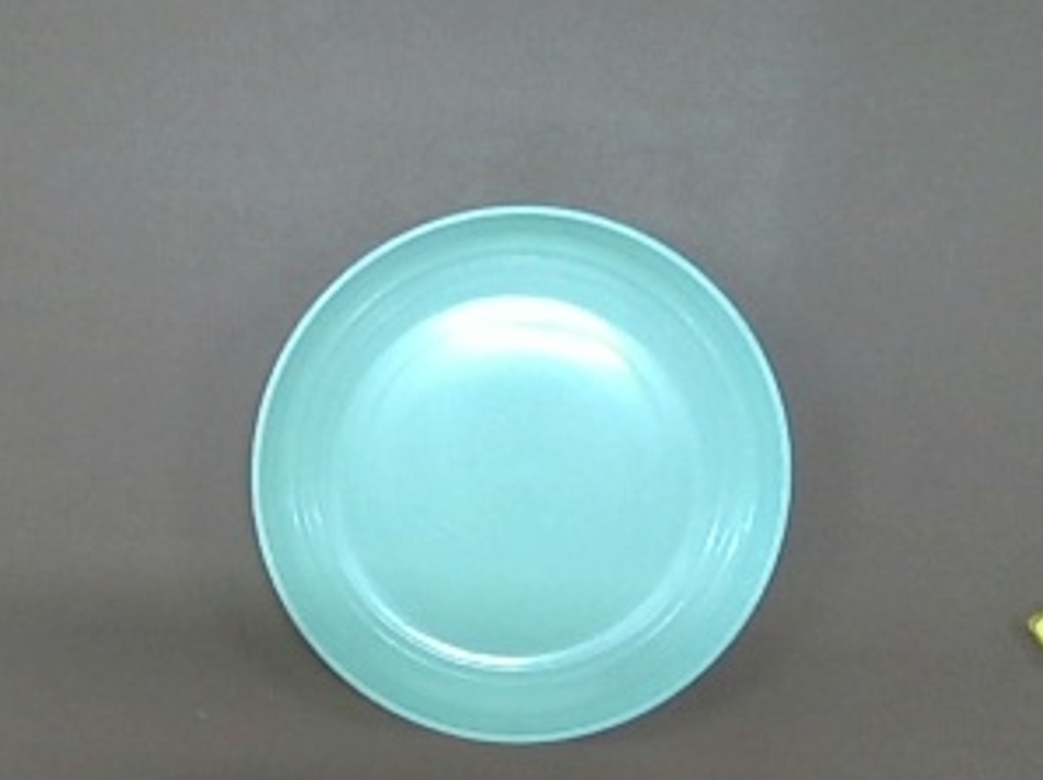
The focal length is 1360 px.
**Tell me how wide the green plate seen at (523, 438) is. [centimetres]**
19.6 cm

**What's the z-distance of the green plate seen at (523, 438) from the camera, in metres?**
0.514 m

